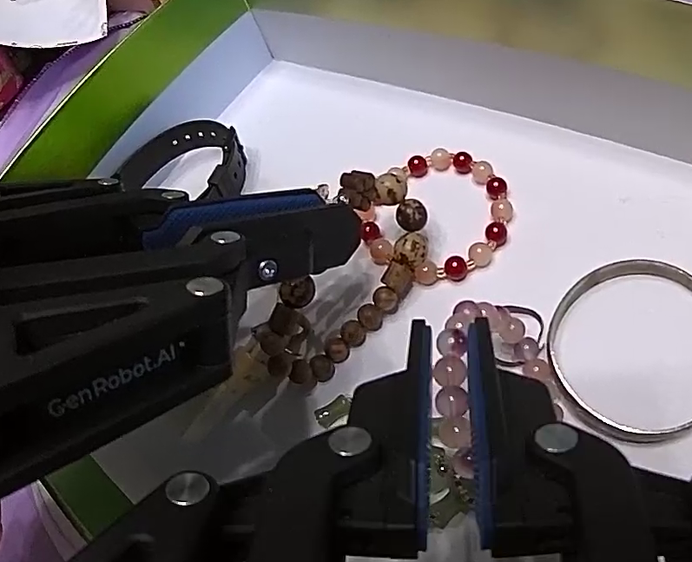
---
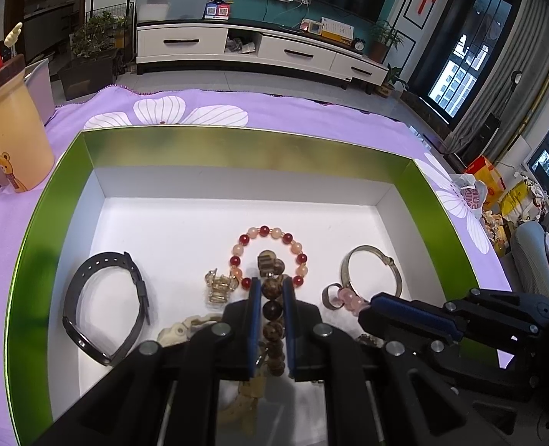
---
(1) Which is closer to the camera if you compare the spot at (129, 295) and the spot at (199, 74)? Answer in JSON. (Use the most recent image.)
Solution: {"answer": "spot at (129, 295)"}
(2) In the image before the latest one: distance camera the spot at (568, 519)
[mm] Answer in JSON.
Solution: {"answer_mm": 67}
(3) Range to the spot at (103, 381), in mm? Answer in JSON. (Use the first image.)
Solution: {"answer_mm": 78}
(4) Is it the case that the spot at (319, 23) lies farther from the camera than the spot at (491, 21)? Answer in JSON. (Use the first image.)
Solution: {"answer": true}
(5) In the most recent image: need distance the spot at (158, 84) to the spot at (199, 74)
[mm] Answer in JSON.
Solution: {"answer_mm": 300}
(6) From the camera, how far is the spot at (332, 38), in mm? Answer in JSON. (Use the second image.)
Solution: {"answer_mm": 1503}
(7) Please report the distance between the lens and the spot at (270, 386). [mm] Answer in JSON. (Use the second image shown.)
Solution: {"answer_mm": 121}
